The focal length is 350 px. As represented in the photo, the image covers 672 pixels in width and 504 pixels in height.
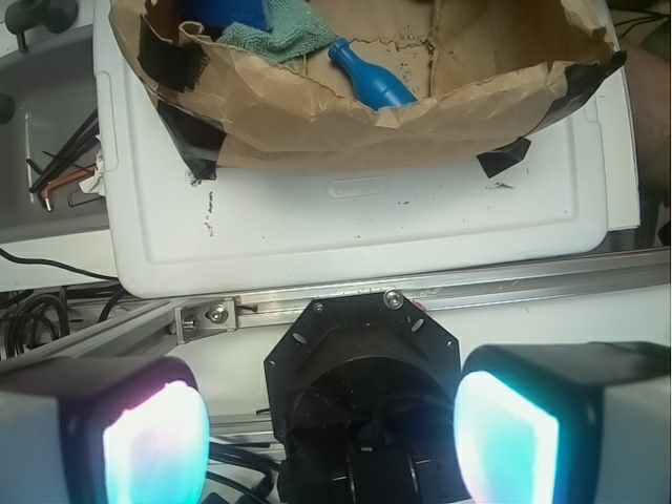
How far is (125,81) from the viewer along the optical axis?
0.254 meters

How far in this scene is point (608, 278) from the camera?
251mm

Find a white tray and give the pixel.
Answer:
[368,226]
